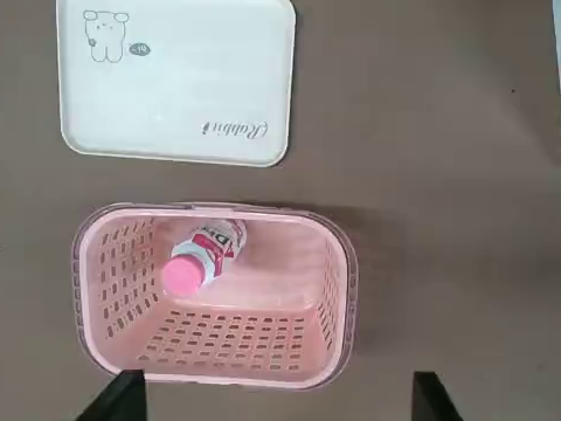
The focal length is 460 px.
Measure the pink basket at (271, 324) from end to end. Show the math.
True size ≈ 30.0 cm
Edges: (74, 285), (356, 302)
Size in pixels = √((356 − 74)² + (302 − 285)²) = 283 px
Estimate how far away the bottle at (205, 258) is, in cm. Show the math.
True size ≈ 5.1 cm
Edges: (189, 238), (219, 275)
Size in pixels = √((219 − 189)² + (275 − 238)²) = 48 px
Depth = focal length × true size / size in pixels = 460 × 5.1 / 48 = 48.9 cm
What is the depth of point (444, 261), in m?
0.637
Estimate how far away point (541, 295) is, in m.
0.642
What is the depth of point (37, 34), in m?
0.592
